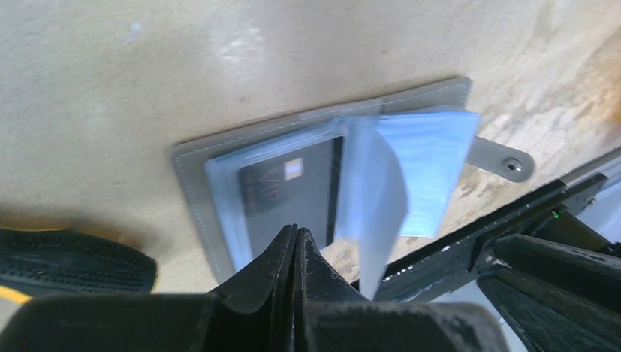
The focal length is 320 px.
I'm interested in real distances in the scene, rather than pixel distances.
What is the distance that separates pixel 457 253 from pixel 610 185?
0.902 ft

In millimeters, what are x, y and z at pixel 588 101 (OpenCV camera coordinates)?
(233, -62, 265)

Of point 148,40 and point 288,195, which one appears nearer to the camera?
point 148,40

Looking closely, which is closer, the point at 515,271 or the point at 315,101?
the point at 515,271

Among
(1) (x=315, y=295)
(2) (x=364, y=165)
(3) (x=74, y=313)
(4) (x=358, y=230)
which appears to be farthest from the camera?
(4) (x=358, y=230)

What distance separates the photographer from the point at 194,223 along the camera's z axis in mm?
162

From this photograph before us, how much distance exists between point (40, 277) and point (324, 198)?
0.400 ft

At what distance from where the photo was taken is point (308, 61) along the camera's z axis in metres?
0.134

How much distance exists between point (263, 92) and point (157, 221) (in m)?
0.079

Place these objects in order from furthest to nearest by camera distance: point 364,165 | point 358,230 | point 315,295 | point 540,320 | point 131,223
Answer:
point 358,230 → point 364,165 → point 131,223 → point 540,320 → point 315,295

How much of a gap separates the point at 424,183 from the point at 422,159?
0.018 meters

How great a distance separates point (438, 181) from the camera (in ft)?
0.615

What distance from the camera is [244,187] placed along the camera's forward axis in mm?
145

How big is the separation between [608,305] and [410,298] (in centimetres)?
27.5

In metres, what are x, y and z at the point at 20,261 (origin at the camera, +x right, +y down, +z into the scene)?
(-0.100, 0.029, 0.111)

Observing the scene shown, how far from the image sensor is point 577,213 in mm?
423

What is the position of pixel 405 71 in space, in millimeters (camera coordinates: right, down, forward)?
(47, -52, 159)

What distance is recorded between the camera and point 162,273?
0.573ft

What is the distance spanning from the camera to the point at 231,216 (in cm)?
15.4

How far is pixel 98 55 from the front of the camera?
0.102 m

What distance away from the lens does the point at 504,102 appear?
0.213 meters

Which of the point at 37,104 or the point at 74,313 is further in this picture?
the point at 37,104

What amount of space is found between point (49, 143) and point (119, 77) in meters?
0.034
